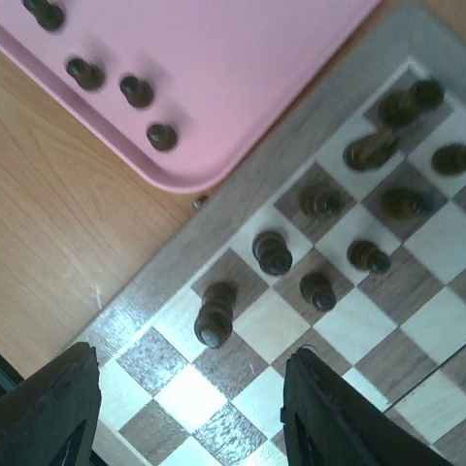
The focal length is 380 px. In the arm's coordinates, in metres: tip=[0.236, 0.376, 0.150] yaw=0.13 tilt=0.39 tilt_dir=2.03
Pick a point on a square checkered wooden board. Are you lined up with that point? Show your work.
Square checkered wooden board: at (411, 334)
Where the gripper would land: (218, 293)
Offset right in the image ≈ 0.096 m
Offset up in the image ≈ -0.025 m
Image right, in the arm's axes = (cos(yaw), sin(yaw)) = (cos(0.13), sin(0.13)) = (0.992, 0.130)
Image up, in the arm's axes = (-sin(yaw), cos(yaw)) = (-0.130, 0.992)
Move = offset right · image right + offset up · image up = 0.096 · (0.992, 0.130) + (-0.025) · (-0.130, 0.992) = (0.098, -0.012) m
New position = tip + move = (0.236, 0.376) + (0.098, -0.012) = (0.334, 0.364) m
Length of the move = √(0.098² + (-0.012)²) = 0.099 m
Lined up (within 0.02 m)? 0.099 ≥ 0.02, so no
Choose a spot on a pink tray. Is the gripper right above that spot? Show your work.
Pink tray: at (225, 63)
Where the gripper would land: (218, 293)
Offset right in the image ≈ -0.002 m
Offset up in the image ≈ 0.119 m
Image right, in the arm's axes = (cos(yaw), sin(yaw)) = (cos(0.13), sin(0.13)) = (0.992, 0.130)
Image up, in the arm's axes = (-sin(yaw), cos(yaw)) = (-0.130, 0.992)
Move = offset right · image right + offset up · image up = -0.002 · (0.992, 0.130) + 0.119 · (-0.130, 0.992) = (-0.017, 0.118) m
New position = tip + move = (0.236, 0.376) + (-0.017, 0.118) = (0.219, 0.494) m
Length of the move = √((-0.017)² + 0.118²) = 0.119 m
Lined up (within 0.02 m)? 0.119 ≥ 0.02, so no
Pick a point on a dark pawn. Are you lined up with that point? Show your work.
Dark pawn: at (215, 319)
Where the gripper would land: (218, 293)
Offset right in the image ≈ -0.001 m
Offset up in the image ≈ -0.006 m
Image right, in the arm's axes = (cos(yaw), sin(yaw)) = (cos(0.13), sin(0.13)) = (0.992, 0.130)
Image up, in the arm's axes = (-sin(yaw), cos(yaw)) = (-0.130, 0.992)
Move = offset right · image right + offset up · image up = -0.001 · (0.992, 0.130) + (-0.006) · (-0.130, 0.992) = (0.000, -0.006) m
New position = tip + move = (0.236, 0.376) + (0.000, -0.006) = (0.236, 0.370) m
Length of the move = √(0.000² + (-0.006)²) = 0.006 m
Lined up (within 0.02 m)? 0.006 < 0.02, so yes
